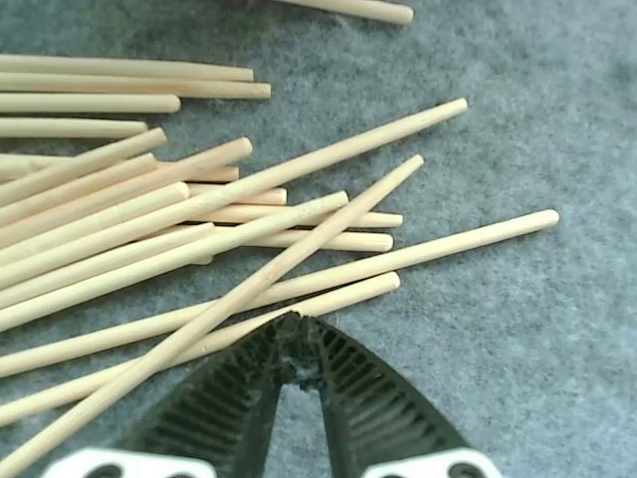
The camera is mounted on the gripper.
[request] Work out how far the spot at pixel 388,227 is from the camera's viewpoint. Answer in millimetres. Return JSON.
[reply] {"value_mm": 144}
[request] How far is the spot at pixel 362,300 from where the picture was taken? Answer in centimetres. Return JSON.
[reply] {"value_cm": 13.9}
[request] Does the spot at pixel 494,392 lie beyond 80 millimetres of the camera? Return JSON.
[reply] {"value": true}
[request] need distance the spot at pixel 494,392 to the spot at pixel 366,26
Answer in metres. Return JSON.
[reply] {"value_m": 0.129}
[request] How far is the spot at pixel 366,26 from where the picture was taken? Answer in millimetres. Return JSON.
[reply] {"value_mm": 157}
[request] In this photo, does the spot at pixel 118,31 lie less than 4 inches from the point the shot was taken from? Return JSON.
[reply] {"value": false}
